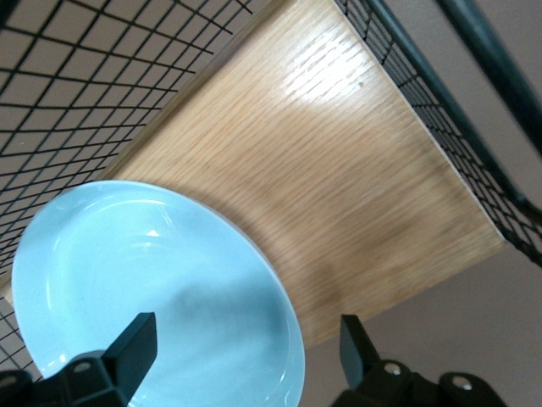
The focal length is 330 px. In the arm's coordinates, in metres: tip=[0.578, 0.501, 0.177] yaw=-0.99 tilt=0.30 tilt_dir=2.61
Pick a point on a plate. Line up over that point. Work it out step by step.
Plate: at (113, 250)
Spot straight below the gripper: (261, 305)
Offset right in the picture ≈ -0.091 m
Offset up in the picture ≈ 0.025 m
Picture right, in the arm's axes = (cos(yaw), sin(yaw)) = (cos(-0.99), sin(-0.99)) = (0.549, -0.836)
Picture up, in the arm's axes = (-sin(yaw), cos(yaw)) = (0.836, 0.549)
Move = offset right × picture right + offset up × picture up = -0.091 × (0.549, -0.836) + 0.025 × (0.836, 0.549) = (-0.029, 0.090) m
Goal = tip + move = (0.578, 0.501) + (-0.029, 0.090) = (0.549, 0.591) m
Length of the move = √((-0.029)² + 0.090²) = 0.095 m
Lined up before the move (within 0.02 m)? 0.095 ≥ 0.02, so no
